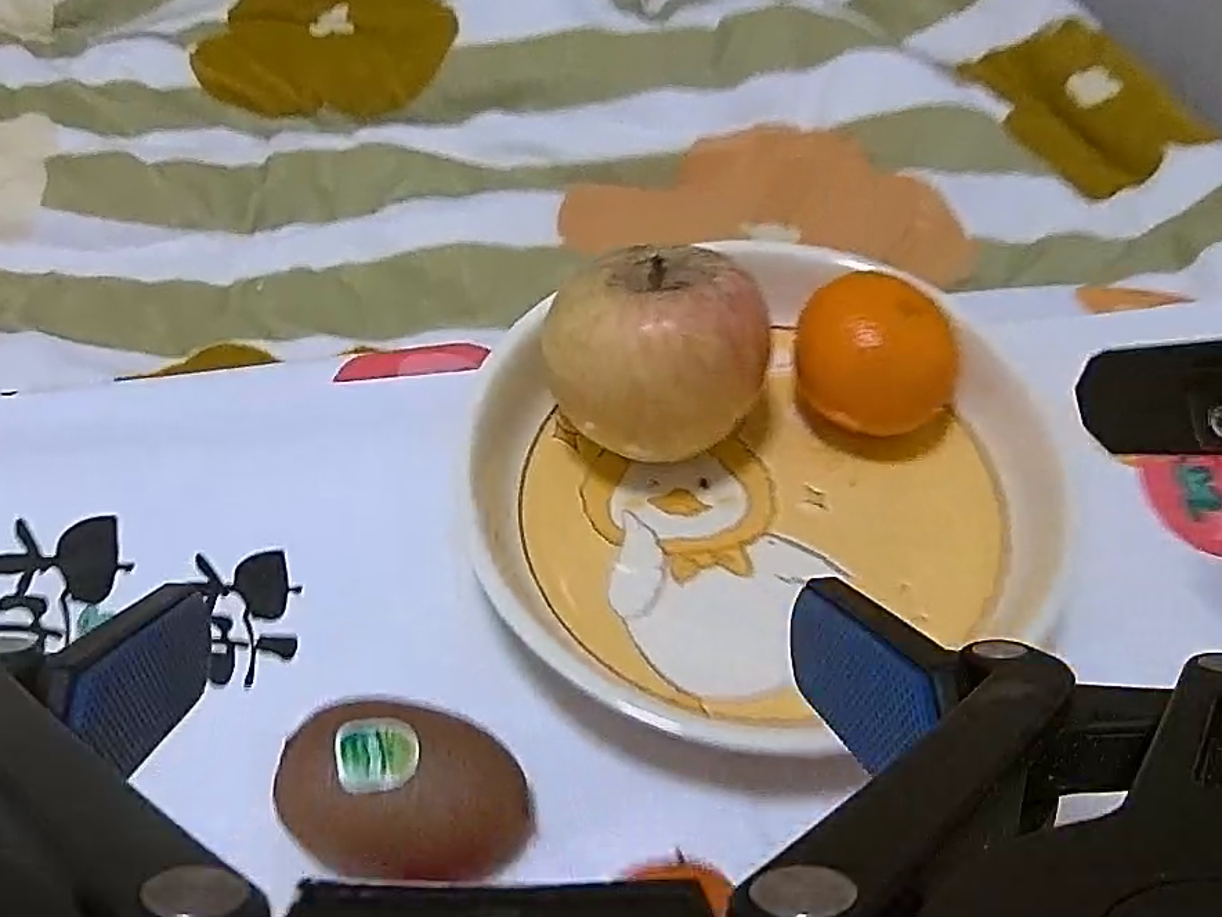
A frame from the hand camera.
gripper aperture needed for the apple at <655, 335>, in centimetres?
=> Approximately 7.0 cm
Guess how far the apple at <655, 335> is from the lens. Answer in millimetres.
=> Approximately 301 mm
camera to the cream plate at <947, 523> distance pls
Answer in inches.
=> Approximately 12.3 in
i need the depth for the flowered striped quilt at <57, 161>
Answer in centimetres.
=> Approximately 80.9 cm
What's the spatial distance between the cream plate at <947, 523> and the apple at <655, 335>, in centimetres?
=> Approximately 11.8 cm
